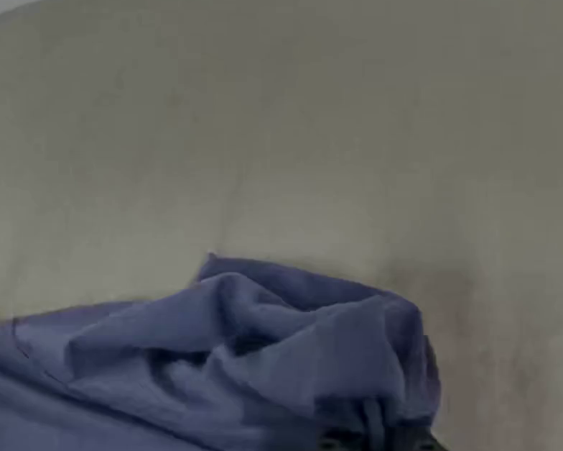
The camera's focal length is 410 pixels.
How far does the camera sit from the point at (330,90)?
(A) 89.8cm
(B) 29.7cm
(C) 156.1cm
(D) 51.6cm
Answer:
B
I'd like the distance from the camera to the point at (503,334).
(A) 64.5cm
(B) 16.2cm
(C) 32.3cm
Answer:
B
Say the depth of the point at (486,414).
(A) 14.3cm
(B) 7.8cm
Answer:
A
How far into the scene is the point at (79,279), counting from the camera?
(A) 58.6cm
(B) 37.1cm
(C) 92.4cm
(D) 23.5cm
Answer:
D
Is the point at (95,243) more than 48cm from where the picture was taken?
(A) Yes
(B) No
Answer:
B
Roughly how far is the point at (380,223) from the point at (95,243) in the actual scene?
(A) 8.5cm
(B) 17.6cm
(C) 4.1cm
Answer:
B
